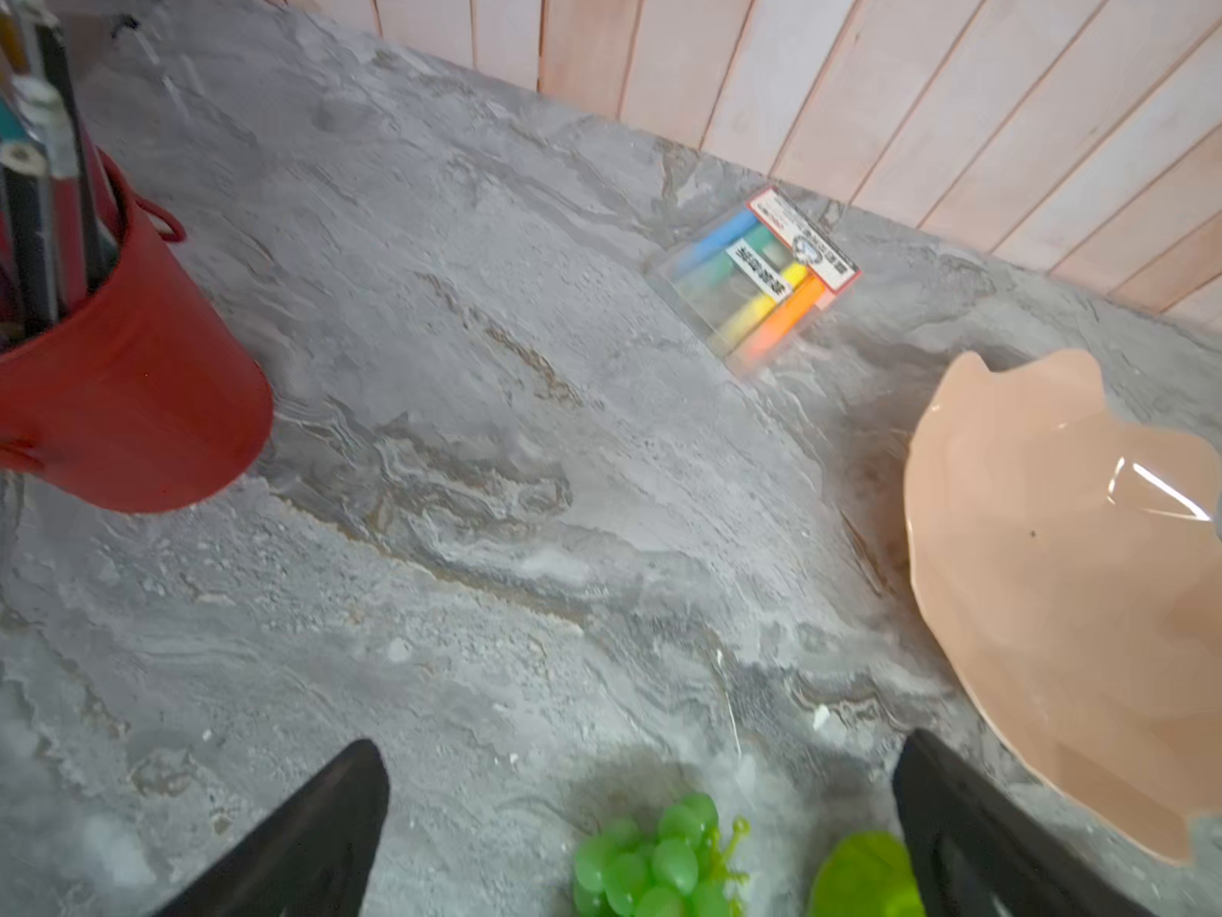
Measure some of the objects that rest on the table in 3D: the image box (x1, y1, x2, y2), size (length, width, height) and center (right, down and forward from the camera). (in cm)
colored marker pack: [647, 187, 860, 375]; [13.1, 9.2, 2.0]; [10.0, -11.6, 36.0] cm

